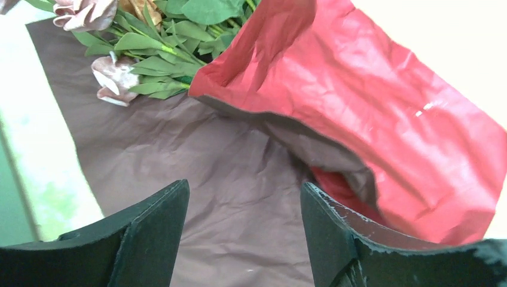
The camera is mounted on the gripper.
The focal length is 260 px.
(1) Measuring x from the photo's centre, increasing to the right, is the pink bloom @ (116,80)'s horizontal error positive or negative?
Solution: negative
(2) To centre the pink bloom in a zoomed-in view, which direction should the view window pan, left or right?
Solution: left
